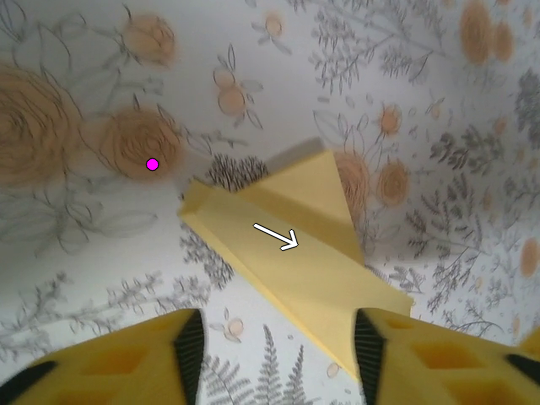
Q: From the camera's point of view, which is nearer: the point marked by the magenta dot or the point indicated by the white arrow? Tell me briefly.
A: It's the point marked by the magenta dot.
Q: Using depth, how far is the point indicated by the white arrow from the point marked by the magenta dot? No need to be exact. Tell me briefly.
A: Around 8 cm.
